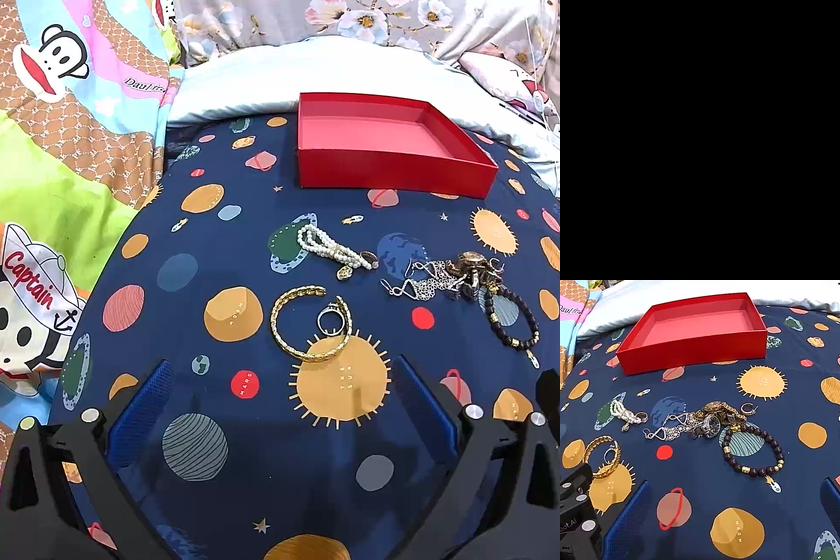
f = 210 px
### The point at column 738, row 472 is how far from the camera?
Roughly 198 mm.

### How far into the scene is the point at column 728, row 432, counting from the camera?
228 mm.

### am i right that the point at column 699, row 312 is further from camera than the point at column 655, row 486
Yes.

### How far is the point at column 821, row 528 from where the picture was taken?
About 142 mm from the camera.

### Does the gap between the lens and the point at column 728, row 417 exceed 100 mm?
Yes.

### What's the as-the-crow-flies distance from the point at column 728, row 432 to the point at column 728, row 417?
Somewhere around 18 mm.

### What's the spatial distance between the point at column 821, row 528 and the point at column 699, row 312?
Approximately 505 mm.

